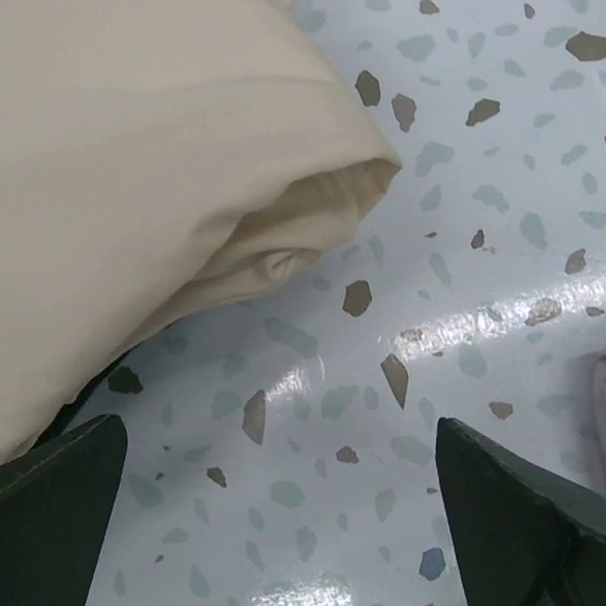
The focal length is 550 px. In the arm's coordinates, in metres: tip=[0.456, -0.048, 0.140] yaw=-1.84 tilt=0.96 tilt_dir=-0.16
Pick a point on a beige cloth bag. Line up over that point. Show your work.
Beige cloth bag: pixel (84, 173)
Going straight down, the gripper lands at: (328, 416)
Gap right in the image ≈ -0.050 m
Gap up in the image ≈ 0.068 m
Image right, in the arm's axes = (cos(yaw), sin(yaw)) = (cos(-1.84), sin(-1.84)) = (-0.266, -0.964)
Image up, in the arm's axes = (-sin(yaw), cos(yaw)) = (0.964, -0.266)
Move = gap right · image right + gap up · image up = -0.050 · (-0.266, -0.964) + 0.068 · (0.964, -0.266) = (0.079, 0.030) m
Goal = tip + move = (0.456, -0.048) + (0.079, 0.030) = (0.535, -0.018) m
Distance to move = √(0.079² + 0.030²) = 0.085 m
Lined up before the move (within 0.02 m)? 0.085 ≥ 0.02, so no
